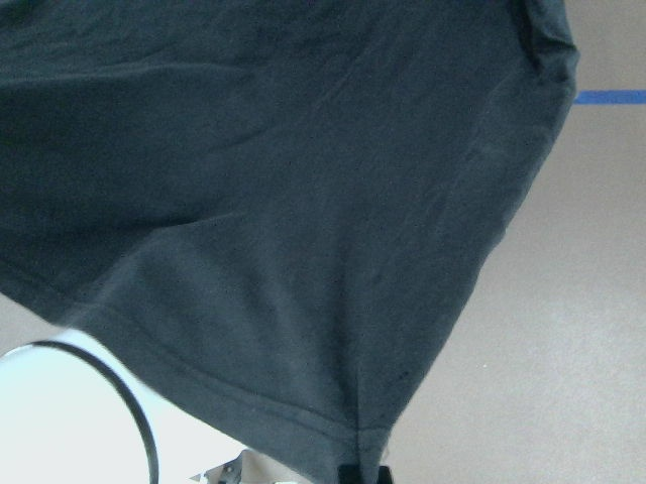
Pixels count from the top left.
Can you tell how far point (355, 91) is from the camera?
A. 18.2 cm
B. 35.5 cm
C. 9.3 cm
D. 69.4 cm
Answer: B. 35.5 cm
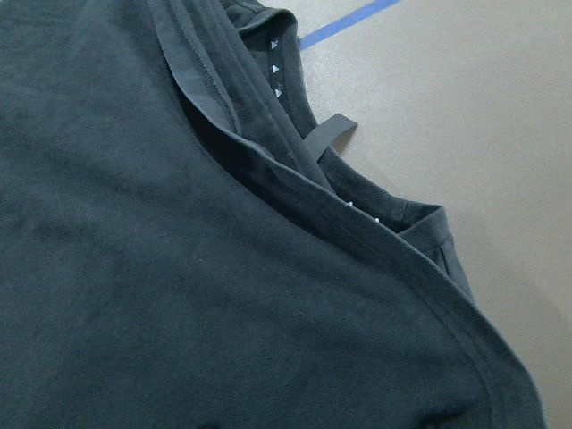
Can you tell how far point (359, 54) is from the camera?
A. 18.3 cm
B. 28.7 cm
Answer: B. 28.7 cm
